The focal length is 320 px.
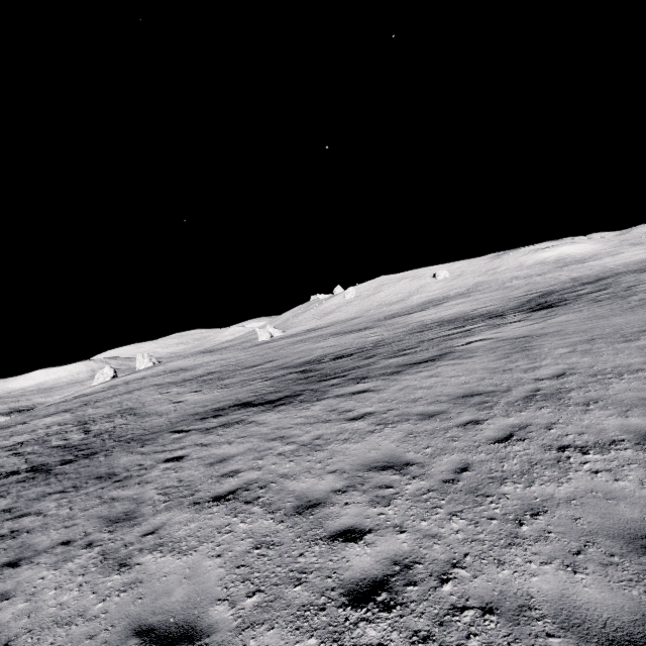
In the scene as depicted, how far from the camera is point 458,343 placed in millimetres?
17156

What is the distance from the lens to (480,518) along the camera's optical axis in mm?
4371

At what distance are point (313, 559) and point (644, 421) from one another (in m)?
6.12

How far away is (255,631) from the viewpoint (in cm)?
353

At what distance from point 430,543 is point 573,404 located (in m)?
5.08

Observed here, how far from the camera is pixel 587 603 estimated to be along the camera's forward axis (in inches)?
118

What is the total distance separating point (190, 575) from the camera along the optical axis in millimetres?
4652

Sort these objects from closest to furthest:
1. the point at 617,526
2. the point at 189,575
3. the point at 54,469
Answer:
1. the point at 617,526
2. the point at 189,575
3. the point at 54,469

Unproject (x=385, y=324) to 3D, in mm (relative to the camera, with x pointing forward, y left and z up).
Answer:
(40219, -7730, -189)

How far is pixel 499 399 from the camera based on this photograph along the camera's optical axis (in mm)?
8320

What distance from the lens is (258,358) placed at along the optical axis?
126ft

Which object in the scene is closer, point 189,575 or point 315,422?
point 189,575

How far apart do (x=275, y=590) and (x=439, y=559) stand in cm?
206

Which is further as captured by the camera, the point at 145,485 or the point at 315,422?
the point at 315,422

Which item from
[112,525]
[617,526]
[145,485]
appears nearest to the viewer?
[617,526]

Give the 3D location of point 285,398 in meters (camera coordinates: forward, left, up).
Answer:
(14.61, 1.71, -3.40)

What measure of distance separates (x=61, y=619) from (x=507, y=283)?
196 ft

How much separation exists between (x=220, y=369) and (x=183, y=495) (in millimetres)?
30630

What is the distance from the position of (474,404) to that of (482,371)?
121 inches

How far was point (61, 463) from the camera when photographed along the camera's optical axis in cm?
1267

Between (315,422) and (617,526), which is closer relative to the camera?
(617,526)

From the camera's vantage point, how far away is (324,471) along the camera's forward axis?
6770mm

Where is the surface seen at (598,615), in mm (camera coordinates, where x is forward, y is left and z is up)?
(2869, -2443, -2596)
